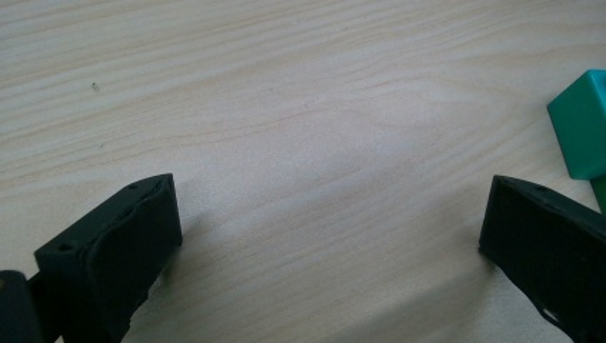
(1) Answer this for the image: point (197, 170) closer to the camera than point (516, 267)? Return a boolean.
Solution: False
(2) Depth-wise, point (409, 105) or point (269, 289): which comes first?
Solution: Point (269, 289).
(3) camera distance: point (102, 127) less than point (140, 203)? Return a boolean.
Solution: False
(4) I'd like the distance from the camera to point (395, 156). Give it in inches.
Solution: About 4.3 in.
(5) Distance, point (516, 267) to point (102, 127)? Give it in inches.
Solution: About 5.5 in.
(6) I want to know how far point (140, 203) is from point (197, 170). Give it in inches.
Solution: About 1.6 in.
